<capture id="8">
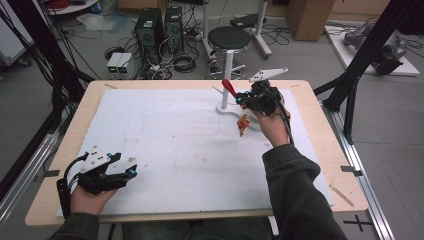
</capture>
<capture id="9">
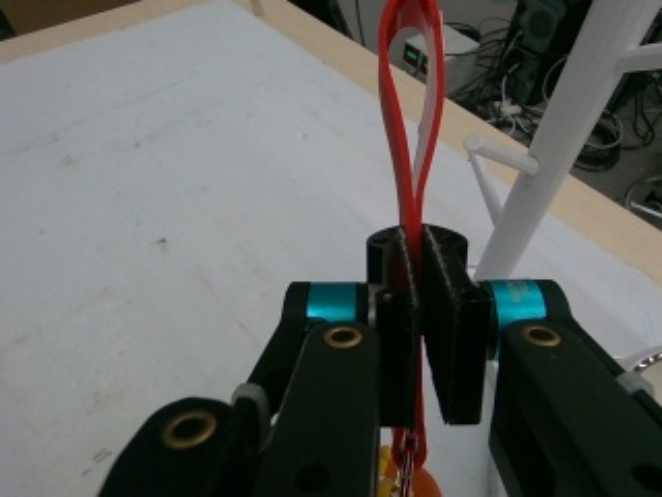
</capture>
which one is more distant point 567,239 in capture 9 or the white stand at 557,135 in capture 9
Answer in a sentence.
Point 567,239 in capture 9 is more distant.
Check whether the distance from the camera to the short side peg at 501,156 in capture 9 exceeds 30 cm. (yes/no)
No.
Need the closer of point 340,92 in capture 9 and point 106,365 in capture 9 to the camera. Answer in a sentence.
It looks like point 106,365 in capture 9 is nearer.
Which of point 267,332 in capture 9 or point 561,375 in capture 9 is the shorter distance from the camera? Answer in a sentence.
It's point 561,375 in capture 9.
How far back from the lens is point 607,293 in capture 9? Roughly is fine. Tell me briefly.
Somewhere near 31 cm.
